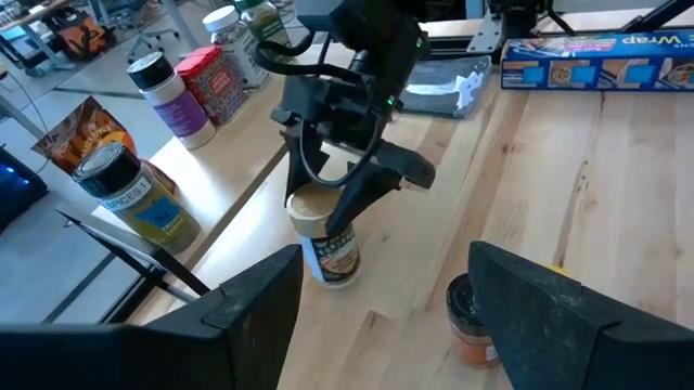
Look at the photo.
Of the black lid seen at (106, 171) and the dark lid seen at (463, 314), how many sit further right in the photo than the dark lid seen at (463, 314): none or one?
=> none
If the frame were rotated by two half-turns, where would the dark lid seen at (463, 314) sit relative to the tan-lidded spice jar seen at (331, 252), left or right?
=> right
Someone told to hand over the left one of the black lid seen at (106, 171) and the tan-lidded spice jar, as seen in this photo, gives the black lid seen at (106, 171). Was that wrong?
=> no
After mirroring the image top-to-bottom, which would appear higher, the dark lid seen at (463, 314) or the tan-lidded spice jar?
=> the dark lid
